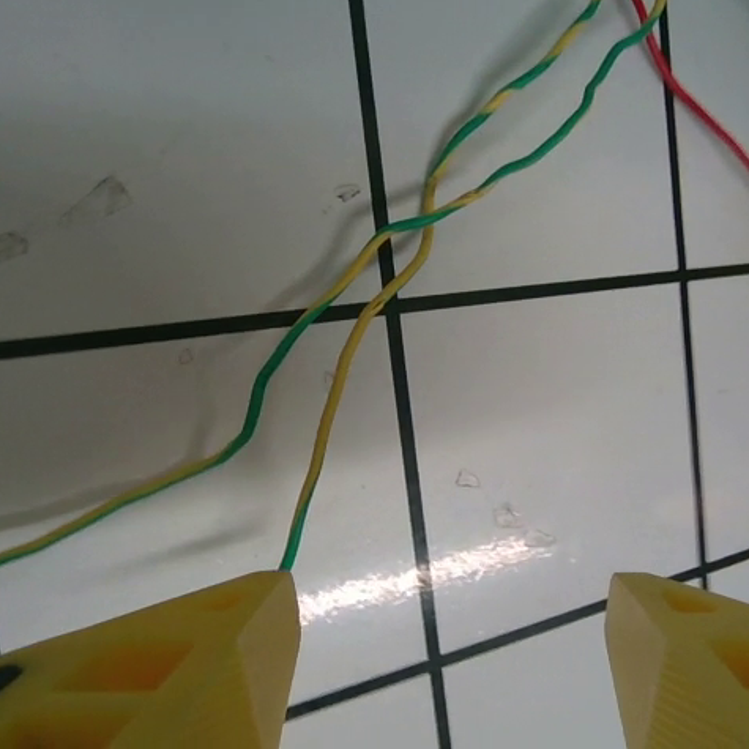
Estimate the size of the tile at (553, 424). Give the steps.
Actual size ≈ 9.4 cm
Opposite edges: (539, 301), (574, 606)
Size in pixels = √((574 − 539)² + (606 − 301)²) = 307 px
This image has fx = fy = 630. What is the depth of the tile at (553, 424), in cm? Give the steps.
Depth = focal length × actual size ÷ size in pixels = 630 × 9.4 ÷ 307 = 19.3 cm
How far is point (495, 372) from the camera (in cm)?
17.7
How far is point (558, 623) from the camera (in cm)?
19.0
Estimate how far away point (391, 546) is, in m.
0.17
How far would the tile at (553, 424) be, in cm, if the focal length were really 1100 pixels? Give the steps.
Depth = focal length × actual size ÷ size in pixels = 1100 × 9.4 ÷ 307 = 33.7 cm
